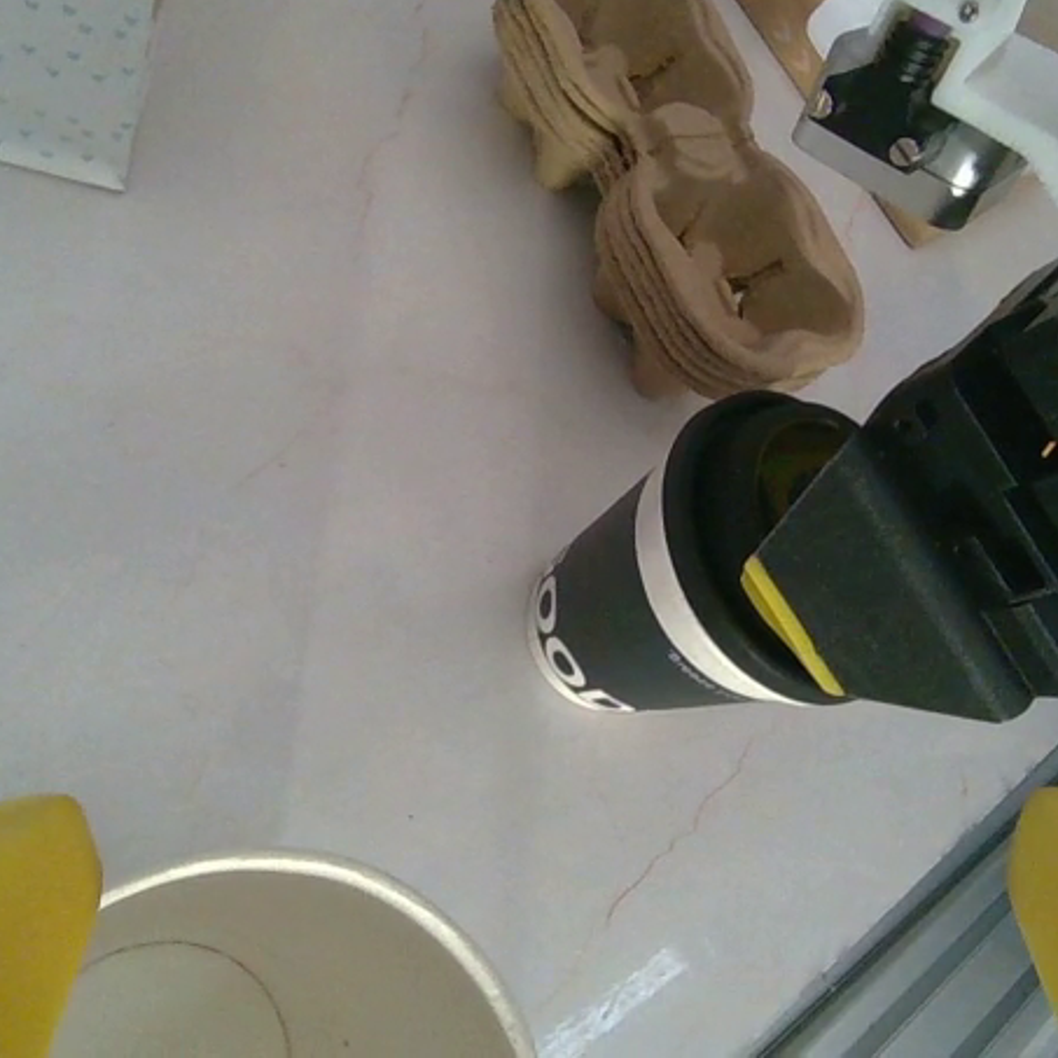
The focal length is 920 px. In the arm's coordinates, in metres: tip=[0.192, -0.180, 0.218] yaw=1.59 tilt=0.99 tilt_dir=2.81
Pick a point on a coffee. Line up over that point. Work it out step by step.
Coffee: at (657, 620)
Spot straight below the gripper: (213, 902)
Offset right in the picture ≈ 0.087 m
Offset up in the picture ≈ 0.066 m
Picture right, in the arm's axes = (cos(yaw), sin(yaw)) = (cos(1.59), sin(1.59)) = (-0.019, 1.000)
Picture up, in the arm's axes = (-sin(yaw), cos(yaw)) = (-1.000, -0.019)
Move = offset right × picture right + offset up × picture up = 0.087 × (-0.019, 1.000) + 0.066 × (-1.000, -0.019) = (-0.068, 0.086) m
Target = tip + move = (0.192, -0.180) + (-0.068, 0.086) = (0.124, -0.094) m
Length of the move = √((-0.068)² + 0.086²) = 0.110 m
Lined up before moving (within 0.02 m)? 0.110 ≥ 0.02, so no
